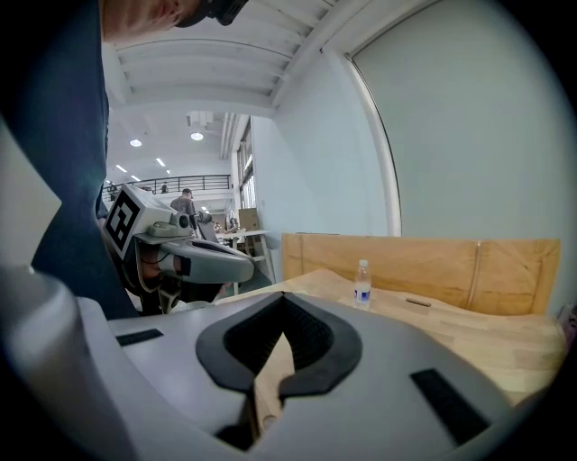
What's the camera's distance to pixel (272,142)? Looks like 179.9 cm.
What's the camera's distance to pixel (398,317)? Looks like 39.2 cm.
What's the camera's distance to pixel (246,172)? Looks like 418.1 cm.
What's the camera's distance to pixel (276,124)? Looks like 163.9 cm.
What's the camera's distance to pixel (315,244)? Looks like 114.5 cm.
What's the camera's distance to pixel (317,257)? Looks like 112.2 cm.
